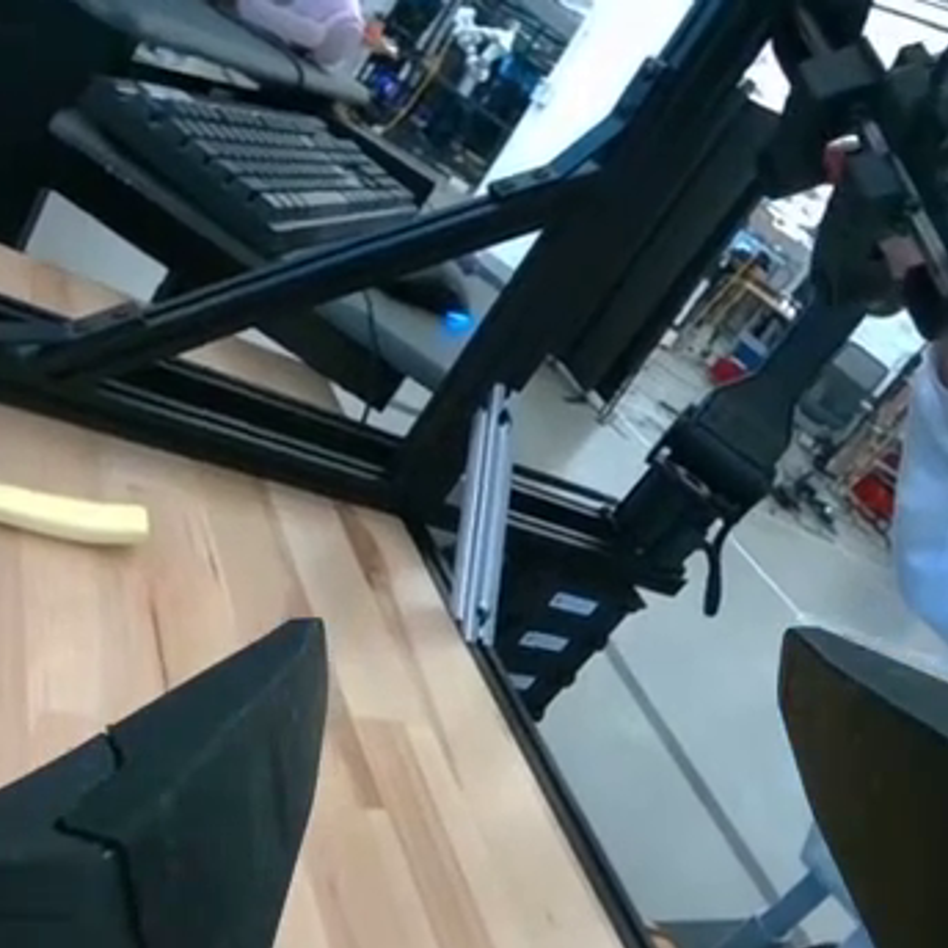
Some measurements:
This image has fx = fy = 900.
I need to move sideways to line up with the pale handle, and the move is 0.18m left.
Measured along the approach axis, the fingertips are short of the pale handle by 0.24m.
